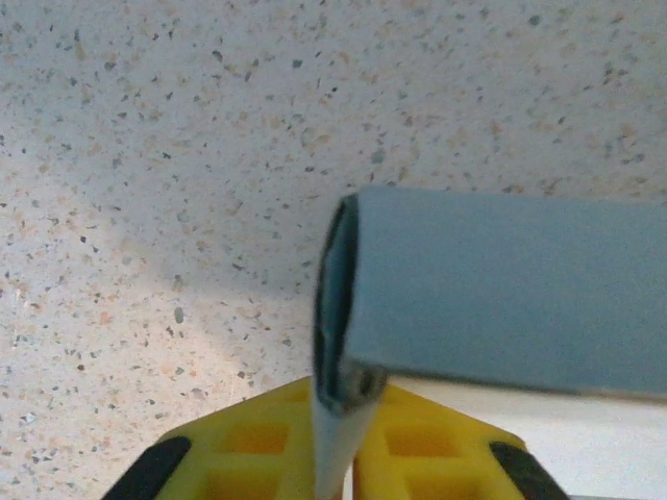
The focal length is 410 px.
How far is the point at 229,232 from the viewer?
0.442 feet

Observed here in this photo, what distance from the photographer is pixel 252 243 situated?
0.135 metres

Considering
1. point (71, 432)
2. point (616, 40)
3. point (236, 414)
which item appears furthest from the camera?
point (71, 432)

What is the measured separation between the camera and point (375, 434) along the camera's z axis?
0.214 feet

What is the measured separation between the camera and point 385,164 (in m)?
0.130

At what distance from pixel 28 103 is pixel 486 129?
150 mm

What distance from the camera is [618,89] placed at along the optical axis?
0.124m

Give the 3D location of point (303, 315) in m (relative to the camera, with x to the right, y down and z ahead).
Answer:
(-0.010, 0.022, 0.136)

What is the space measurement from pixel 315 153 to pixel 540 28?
0.079 metres

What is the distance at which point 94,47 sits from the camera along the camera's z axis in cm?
13.1

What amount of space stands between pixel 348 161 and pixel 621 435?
129 millimetres

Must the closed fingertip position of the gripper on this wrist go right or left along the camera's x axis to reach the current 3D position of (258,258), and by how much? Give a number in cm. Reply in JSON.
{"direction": "left", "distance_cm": 2.6}

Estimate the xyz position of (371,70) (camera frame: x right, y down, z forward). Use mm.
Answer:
(12, -56, 127)

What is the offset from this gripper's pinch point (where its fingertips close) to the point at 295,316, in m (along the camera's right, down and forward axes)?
(-0.014, -0.012, 0.044)

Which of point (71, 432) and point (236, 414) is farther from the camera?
point (71, 432)

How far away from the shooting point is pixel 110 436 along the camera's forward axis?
0.474 feet

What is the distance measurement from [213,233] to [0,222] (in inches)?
2.94

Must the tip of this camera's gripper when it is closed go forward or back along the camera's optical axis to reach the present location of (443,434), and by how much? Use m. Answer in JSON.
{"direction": "back", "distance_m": 0.025}

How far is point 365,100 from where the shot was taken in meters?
0.128

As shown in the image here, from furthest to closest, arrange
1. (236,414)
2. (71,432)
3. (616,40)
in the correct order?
(71,432) → (616,40) → (236,414)

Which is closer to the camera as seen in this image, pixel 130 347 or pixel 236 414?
pixel 236 414

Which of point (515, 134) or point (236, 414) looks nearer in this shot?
point (236, 414)

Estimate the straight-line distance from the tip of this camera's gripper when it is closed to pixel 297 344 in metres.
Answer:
0.046

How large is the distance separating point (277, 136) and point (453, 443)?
102 mm

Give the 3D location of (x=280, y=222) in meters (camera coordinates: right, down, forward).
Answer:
(-0.017, -0.009, 0.134)

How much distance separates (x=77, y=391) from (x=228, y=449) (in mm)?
110

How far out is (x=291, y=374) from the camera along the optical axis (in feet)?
0.456
